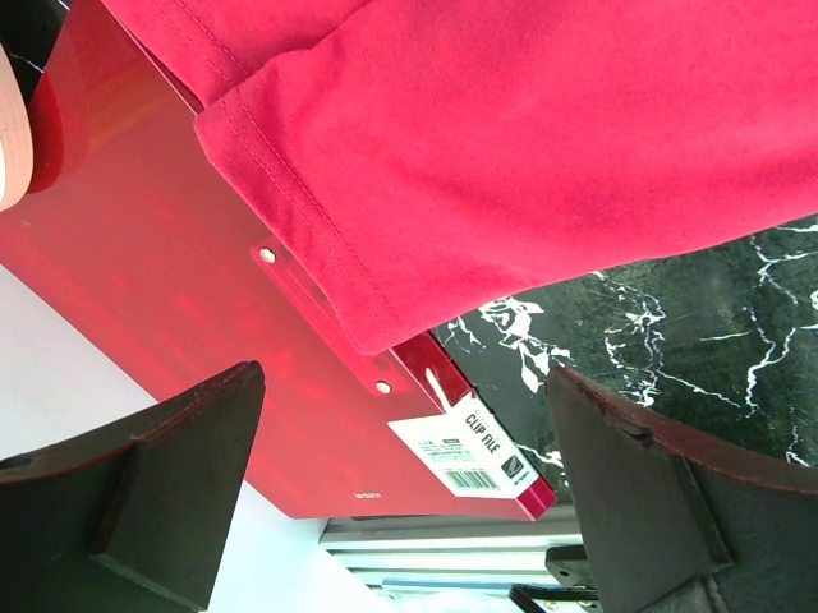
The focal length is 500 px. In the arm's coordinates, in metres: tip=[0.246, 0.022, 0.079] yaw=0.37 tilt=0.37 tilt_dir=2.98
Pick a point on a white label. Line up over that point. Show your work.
White label: pixel (462, 443)
Spot straight below the gripper: (456, 269)
Gap right in the picture ≈ 0.010 m
Gap up in the picture ≈ -0.107 m
Picture right, in the arm's axes = (cos(yaw), sin(yaw)) = (cos(0.37), sin(0.37)) = (0.932, 0.362)
Picture up, in the arm's axes = (-sin(yaw), cos(yaw)) = (-0.362, 0.932)
Move = gap right × picture right + gap up × picture up = 0.010 × (0.932, 0.362) + (-0.107) × (-0.362, 0.932) = (0.048, -0.096) m
New position = tip + move = (0.246, 0.022) + (0.048, -0.096) = (0.294, -0.074) m
Length of the move = √(0.048² + (-0.096)²) = 0.107 m
Lined up to begin with (within 0.02 m)? 0.107 ≥ 0.02, so no
